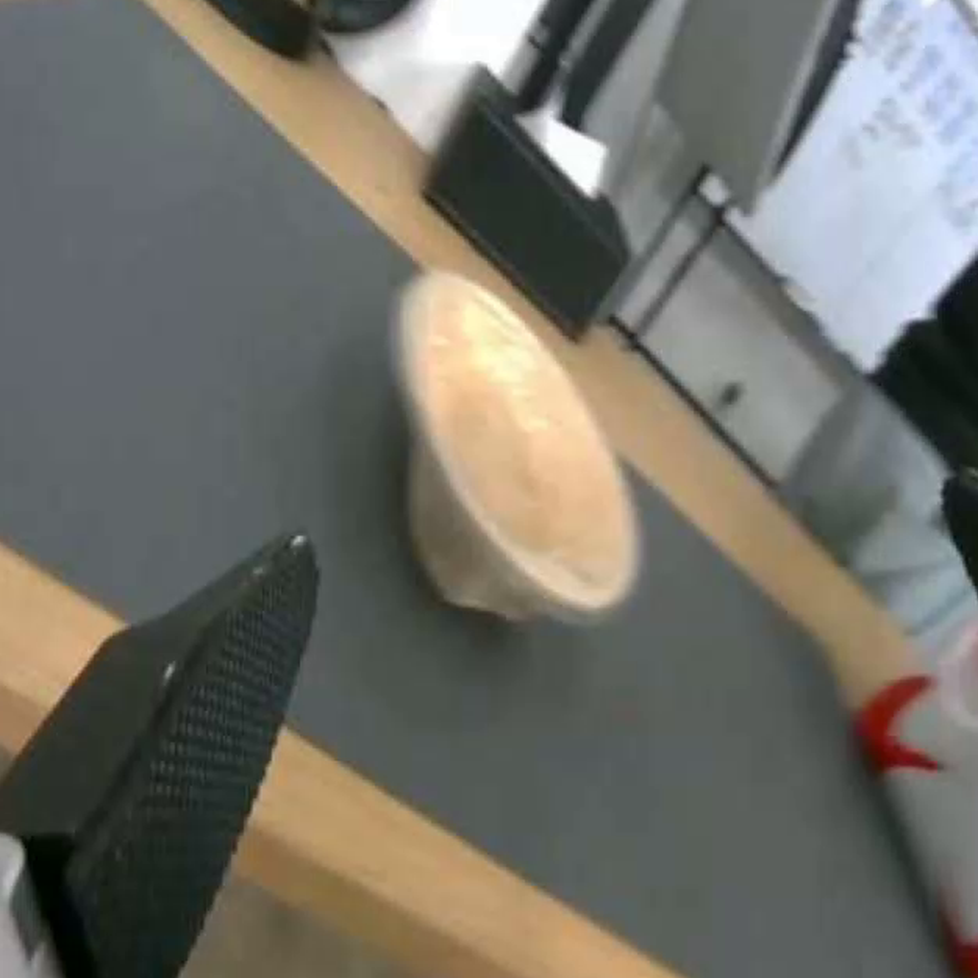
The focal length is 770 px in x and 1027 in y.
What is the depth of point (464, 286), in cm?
46.3
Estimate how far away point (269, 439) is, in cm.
36.1
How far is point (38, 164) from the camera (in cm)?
35.5
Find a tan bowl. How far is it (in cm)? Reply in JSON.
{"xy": [524, 513], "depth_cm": 44.8}
